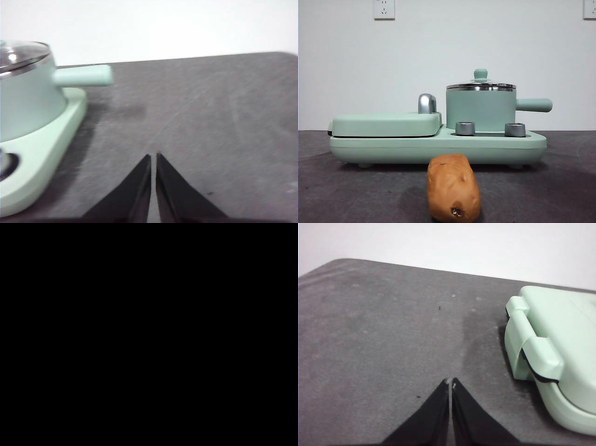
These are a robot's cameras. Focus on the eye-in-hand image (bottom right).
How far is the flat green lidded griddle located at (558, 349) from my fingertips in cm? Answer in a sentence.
The distance from the fingertips to the flat green lidded griddle located at (558, 349) is 15.6 cm.

